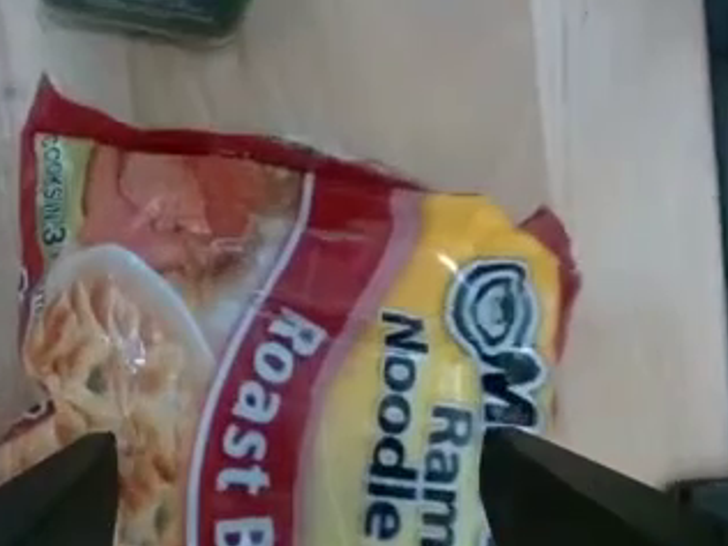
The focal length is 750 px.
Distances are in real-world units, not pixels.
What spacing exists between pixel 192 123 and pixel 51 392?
7.1 centimetres

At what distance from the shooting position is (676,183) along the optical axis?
192 mm

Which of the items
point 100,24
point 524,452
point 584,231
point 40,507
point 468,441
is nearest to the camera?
point 40,507

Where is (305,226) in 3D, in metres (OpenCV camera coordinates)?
(-0.009, -0.007, 0.116)

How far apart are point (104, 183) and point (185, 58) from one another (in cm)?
5.2

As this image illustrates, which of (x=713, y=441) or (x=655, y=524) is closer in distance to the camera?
(x=655, y=524)

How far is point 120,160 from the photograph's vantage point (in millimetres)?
117

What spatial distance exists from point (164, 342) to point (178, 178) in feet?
0.087

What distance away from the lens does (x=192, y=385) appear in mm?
110

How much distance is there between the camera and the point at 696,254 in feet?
0.632

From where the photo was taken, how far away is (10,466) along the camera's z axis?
0.109m

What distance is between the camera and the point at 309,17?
0.167 metres

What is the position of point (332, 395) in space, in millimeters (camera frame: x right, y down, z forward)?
(-5, 19, 115)

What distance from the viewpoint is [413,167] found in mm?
172

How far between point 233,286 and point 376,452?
34 mm

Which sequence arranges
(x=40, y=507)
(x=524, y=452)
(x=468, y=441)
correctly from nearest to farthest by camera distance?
(x=40, y=507)
(x=524, y=452)
(x=468, y=441)

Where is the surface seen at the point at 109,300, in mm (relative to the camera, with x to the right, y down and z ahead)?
(-39, 4, 111)

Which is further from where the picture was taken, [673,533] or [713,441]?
[713,441]

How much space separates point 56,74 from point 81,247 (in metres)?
0.055

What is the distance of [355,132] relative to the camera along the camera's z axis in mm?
168

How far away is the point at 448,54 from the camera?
0.176 m

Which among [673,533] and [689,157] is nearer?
[673,533]

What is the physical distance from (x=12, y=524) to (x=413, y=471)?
0.065 m
